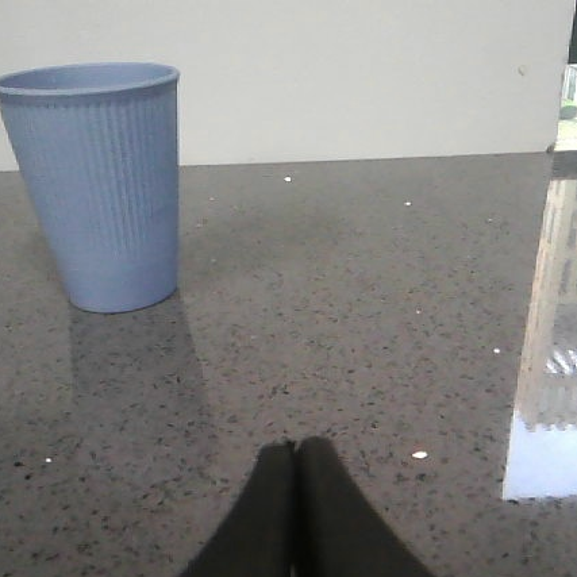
fingertip advance needed to reach the light blue ribbed cup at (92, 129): 181 millimeters
the light blue ribbed cup lateral position vs fingertips: 82 millimeters to the left
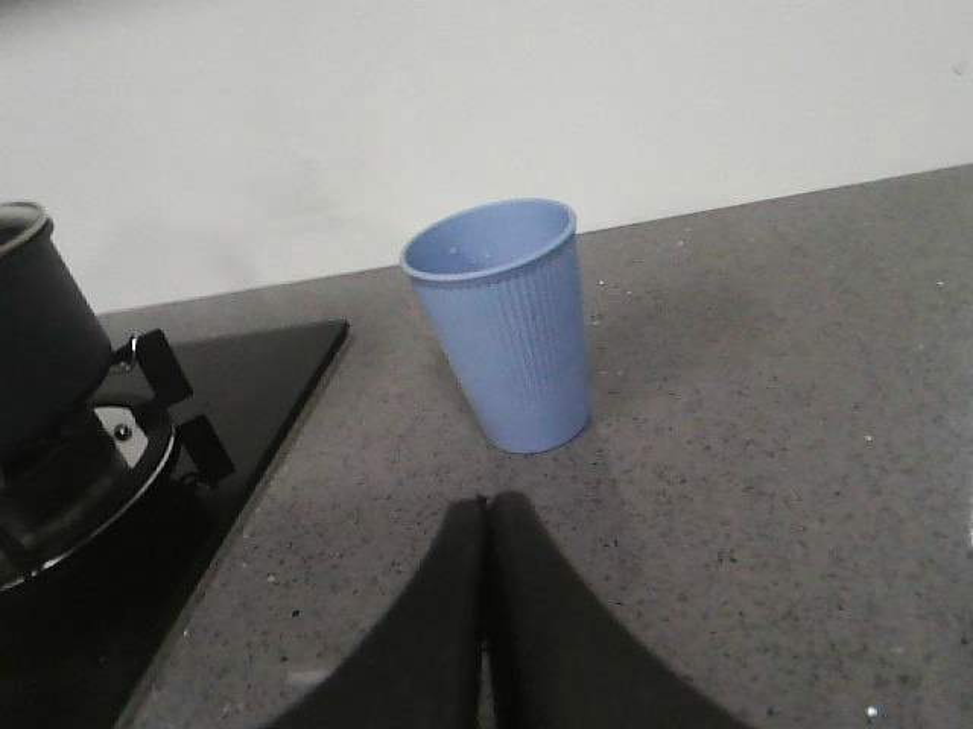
fingertip advance needed to reach the light blue ribbed cup: 188 millimeters
